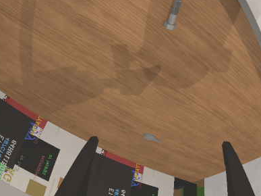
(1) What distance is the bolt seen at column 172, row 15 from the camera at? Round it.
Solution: 19 cm
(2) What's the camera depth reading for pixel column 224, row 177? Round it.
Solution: 54 cm
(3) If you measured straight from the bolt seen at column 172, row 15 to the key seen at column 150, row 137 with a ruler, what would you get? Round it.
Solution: 27 cm
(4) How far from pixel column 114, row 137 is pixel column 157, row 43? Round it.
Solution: 27 cm
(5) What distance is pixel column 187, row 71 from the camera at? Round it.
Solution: 25 cm
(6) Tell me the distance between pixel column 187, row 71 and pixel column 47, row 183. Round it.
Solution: 48 cm
